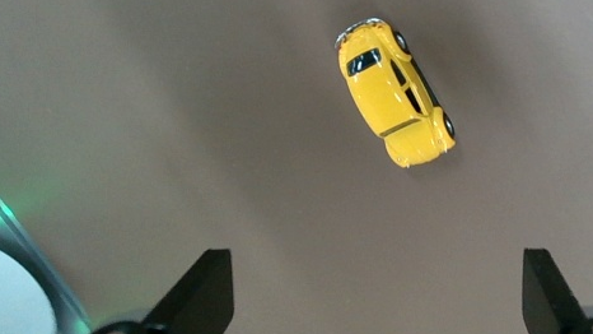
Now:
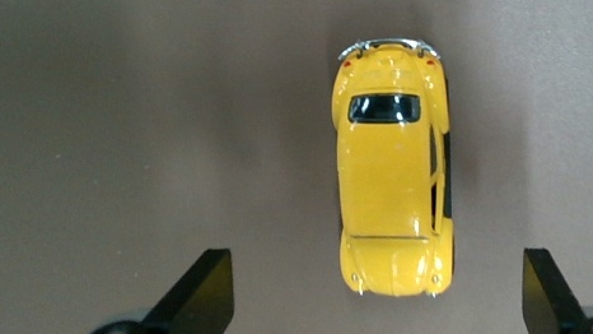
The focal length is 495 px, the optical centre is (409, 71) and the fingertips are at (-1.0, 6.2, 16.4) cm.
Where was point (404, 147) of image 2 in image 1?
[382, 77]
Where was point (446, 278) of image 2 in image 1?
[448, 140]
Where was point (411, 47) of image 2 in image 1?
[368, 23]
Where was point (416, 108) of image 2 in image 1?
[379, 54]
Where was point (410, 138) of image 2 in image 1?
[383, 70]
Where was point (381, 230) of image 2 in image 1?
[392, 124]
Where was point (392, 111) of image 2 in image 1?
[368, 61]
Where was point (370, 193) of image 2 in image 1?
[377, 109]
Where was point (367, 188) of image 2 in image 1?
[374, 106]
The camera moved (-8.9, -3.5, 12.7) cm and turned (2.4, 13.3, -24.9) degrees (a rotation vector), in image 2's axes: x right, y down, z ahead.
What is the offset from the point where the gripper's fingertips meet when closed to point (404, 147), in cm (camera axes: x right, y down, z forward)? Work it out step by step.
Match in image 1: (382, 77)
Lens distortion: small
Corrected for the turn = (382, 77) rotated by (-2.4, -13.3, 24.9) degrees = (262, 60)
Disparity in x = 262 - 404 = -142 px
Pixels from centre = 262 - 409 = -147 px
Depth = (focal length * move right - pixels from centre * move ahead) / disparity = (495 * (-8.9) - (-147) * 12.7) / (-142) = (-4405.5 - (-1866.9)) / (-142) = -2538.6 / (-142) = 17.9 cm
Right of the camera = (x - centre x) * depth / focal length = (404 - 409) * 17.9 / 495 = -0.2 cm
Down from the camera = (y - centre y) * depth / focal length = (147 - 71) * 17.9 / 495 = 2.7 cm
From the fingertips = (right, down, depth) - fingertips = (-0.2, 2.7, 17.9) - (-1.0, 6.2, 16.4) = (0.8, -3.5, 1.5) cm
Would the fingertips close on that exact spot? no
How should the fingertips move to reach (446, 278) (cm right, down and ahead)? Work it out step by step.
Match in image 1: (448, 140)
Lens distortion: small
Corrected for the turn = (448, 140) rotated by (-2.4, -13.3, 24.9) degrees = (298, 147)
Disparity in x = 298 - 446 = -148 px
Pixels from centre = 298 - 409 = -111 px
Depth = (focal length * move right - pixels from centre * move ahead) / disparity = (495 * (-8.9) - (-111) * 12.7) / (-148) = (-4405.5 - (-1409.7)) / (-148) = -2995.8 / (-148) = 20.2 cm
Right of the camera = (x - centre x) * depth / focal length = (446 - 409) * 20.2 / 495 = 1.5 cm
Down from the camera = (y - centre y) * depth / focal length = (278 - 71) * 20.2 / 495 = 8.4 cm
From the fingertips = (right, down, depth) - fingertips = (1.5, 8.4, 20.2) - (-1.0, 6.2, 16.4) = (2.5, 2.2, 3.8) cm
Would the fingertips close on that exact spot? no
